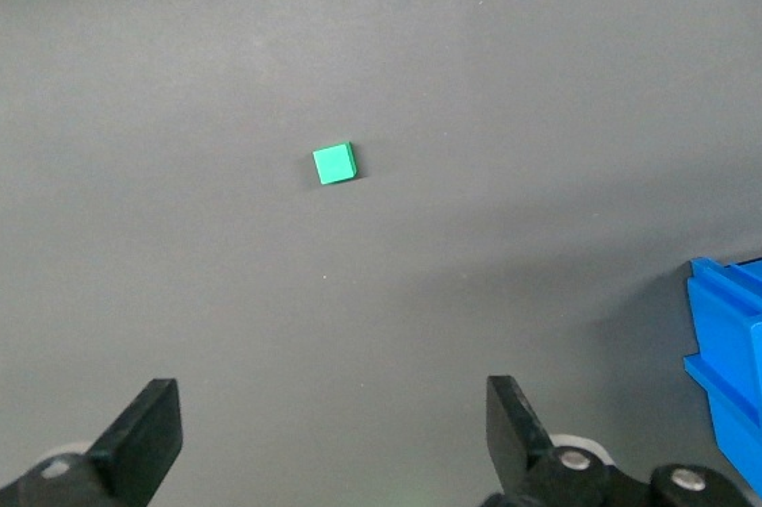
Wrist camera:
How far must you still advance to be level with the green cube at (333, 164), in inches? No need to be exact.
16 inches

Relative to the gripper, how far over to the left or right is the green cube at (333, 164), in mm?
left 28 millimeters

